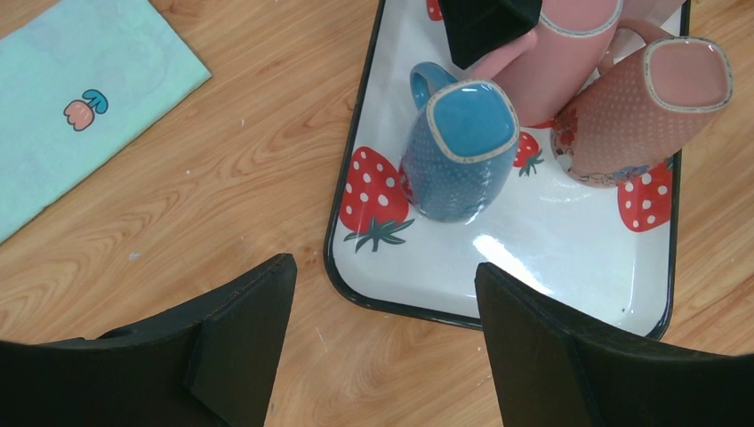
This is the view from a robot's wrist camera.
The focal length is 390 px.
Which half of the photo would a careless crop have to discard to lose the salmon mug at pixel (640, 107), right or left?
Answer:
right
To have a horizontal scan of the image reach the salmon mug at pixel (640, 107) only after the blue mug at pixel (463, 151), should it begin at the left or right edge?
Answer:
left
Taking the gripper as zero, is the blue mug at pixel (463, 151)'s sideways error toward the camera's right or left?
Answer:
right
